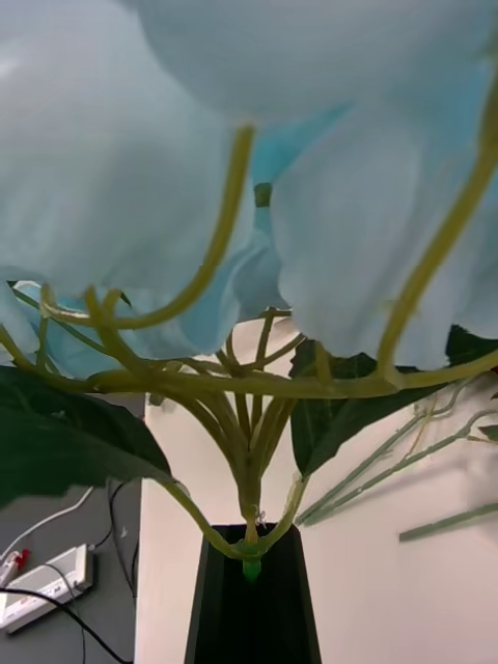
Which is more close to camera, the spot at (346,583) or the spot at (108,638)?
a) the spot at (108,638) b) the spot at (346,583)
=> b) the spot at (346,583)
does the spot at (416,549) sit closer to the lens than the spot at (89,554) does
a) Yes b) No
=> a) Yes
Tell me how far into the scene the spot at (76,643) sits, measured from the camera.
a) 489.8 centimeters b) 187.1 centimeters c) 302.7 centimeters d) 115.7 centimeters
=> d) 115.7 centimeters
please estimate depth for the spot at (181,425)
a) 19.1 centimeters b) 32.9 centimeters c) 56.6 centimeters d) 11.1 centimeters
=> c) 56.6 centimeters
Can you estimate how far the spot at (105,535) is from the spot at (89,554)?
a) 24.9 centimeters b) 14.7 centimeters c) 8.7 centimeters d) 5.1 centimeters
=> c) 8.7 centimeters
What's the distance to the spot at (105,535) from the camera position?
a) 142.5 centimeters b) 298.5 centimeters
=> a) 142.5 centimeters
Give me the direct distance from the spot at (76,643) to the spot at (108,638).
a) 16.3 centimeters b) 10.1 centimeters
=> b) 10.1 centimeters
